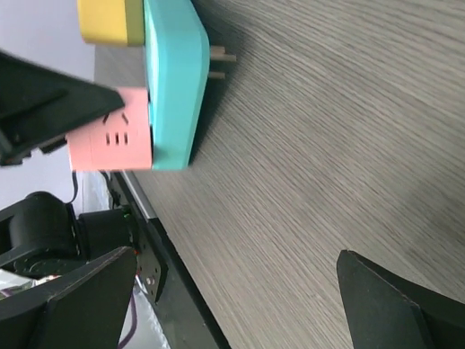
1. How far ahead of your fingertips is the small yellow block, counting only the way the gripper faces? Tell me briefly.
0.175 m.
